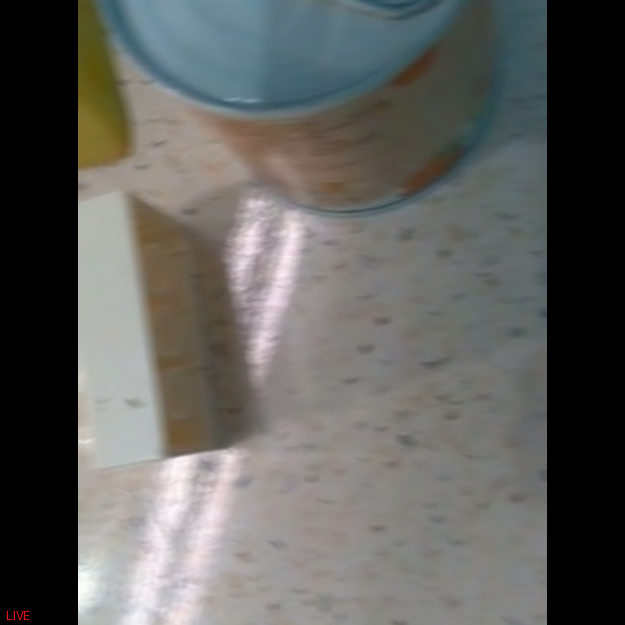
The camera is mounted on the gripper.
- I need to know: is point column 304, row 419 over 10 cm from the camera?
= Yes.
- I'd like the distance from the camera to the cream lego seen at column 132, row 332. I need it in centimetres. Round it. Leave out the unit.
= 16
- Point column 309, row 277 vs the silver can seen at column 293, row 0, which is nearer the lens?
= silver can seen at column 293, row 0
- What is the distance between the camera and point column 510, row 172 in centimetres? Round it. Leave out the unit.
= 17
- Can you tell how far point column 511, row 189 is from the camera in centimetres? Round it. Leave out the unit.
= 17
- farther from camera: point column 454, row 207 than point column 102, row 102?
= Yes.
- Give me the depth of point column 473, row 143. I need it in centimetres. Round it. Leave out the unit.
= 17
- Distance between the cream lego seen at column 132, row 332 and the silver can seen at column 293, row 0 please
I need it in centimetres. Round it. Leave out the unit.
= 8
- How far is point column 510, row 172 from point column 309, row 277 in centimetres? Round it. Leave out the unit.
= 6
